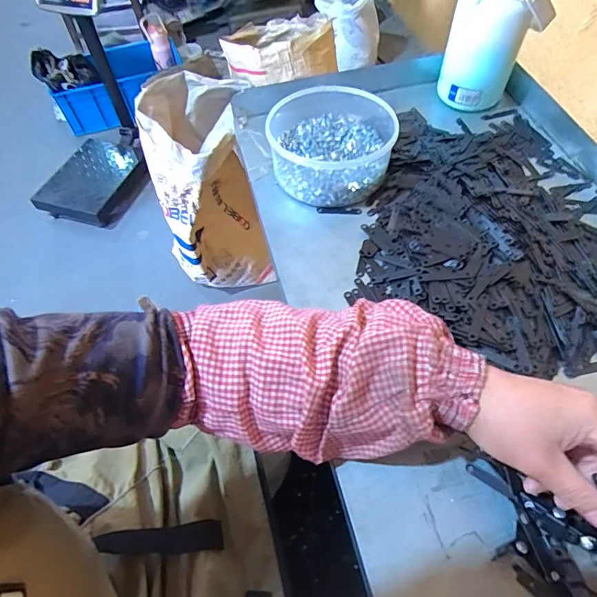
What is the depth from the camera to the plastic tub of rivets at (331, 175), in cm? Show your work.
Edge pixels: (265, 135), (399, 135)
Actual size parallel to the image plane ≈ 16.2 cm
Size in the image = 399 - 265 = 134 px
Focal length ≈ 420 px
Distance from the camera = focal length × actual size / size in the image = 420 × 16.2 / 134 = 50.8 cm
